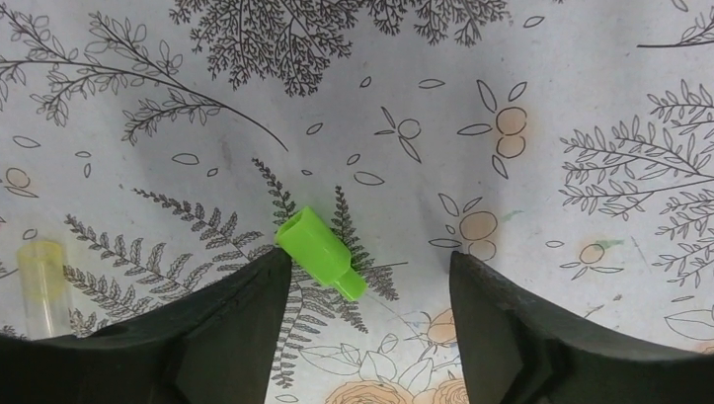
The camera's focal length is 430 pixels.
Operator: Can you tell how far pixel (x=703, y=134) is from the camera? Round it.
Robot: 0.13 meters
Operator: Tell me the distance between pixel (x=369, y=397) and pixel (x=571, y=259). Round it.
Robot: 0.10 meters
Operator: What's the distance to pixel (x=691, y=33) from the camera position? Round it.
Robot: 0.12 meters
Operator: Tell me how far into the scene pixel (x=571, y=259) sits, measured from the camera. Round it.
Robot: 0.15 meters
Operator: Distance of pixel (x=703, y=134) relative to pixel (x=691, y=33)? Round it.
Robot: 0.03 meters
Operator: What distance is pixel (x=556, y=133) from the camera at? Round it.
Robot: 0.13 meters
